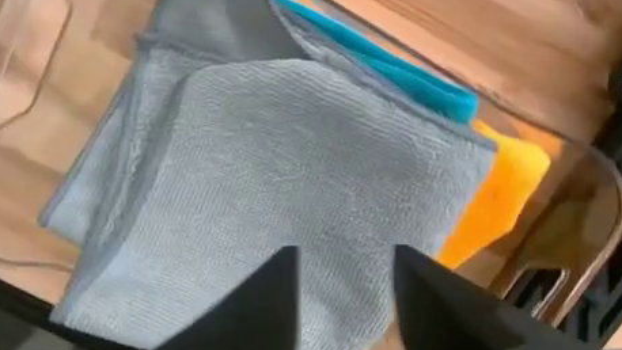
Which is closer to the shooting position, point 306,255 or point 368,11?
point 306,255

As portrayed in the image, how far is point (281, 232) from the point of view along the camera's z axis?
0.573 feet

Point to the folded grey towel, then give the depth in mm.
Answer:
(262,174), 170 mm

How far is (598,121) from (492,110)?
6.7 cm

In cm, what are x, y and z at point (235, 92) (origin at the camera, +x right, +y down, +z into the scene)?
(-2.7, -3.0, 16.0)

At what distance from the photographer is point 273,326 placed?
0.226ft

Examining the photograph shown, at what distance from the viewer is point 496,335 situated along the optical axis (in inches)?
2.47

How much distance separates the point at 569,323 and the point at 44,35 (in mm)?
383

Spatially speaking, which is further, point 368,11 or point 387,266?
point 368,11

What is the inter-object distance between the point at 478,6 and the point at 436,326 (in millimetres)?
237

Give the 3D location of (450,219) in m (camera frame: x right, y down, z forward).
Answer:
(0.055, 0.017, 0.172)

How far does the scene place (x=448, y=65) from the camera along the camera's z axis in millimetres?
272

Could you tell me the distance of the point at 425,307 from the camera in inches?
3.32

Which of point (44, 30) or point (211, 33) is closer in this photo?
point (211, 33)

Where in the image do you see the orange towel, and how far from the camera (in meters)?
(504, 194), 0.200 meters

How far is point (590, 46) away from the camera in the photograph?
266 mm

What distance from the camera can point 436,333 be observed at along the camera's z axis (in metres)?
0.080

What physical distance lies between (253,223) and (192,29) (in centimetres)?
7.7

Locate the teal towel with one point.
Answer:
(404, 73)

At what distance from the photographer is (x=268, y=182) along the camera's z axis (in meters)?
0.171
